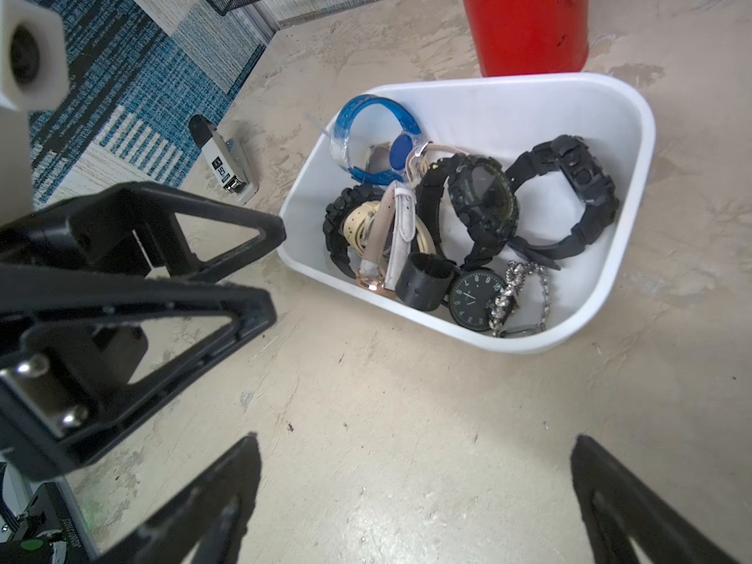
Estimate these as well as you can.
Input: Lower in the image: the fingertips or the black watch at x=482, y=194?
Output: The fingertips.
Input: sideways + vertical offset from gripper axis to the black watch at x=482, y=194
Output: Right: 3.9 centimetres; up: 4.4 centimetres.
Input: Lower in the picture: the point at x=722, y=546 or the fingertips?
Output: The point at x=722, y=546.
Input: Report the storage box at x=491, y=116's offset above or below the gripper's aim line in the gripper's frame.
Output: Up: 8.4 centimetres.
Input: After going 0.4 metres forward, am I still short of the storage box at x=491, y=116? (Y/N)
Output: N.
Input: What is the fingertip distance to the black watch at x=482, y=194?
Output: 14.7 centimetres.
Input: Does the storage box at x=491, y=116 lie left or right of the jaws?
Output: Right.
